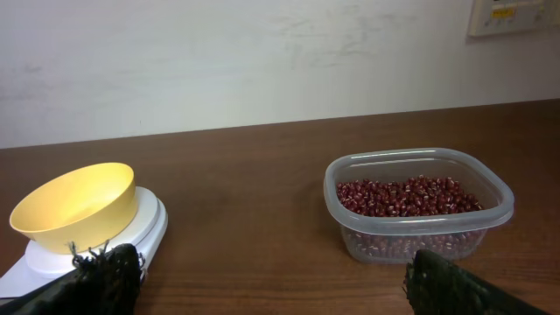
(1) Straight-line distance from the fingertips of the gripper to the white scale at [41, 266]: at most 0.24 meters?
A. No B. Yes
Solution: A
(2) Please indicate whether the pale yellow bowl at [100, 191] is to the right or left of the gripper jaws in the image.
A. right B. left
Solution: B
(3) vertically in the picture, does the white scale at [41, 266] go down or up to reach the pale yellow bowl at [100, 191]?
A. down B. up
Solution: B
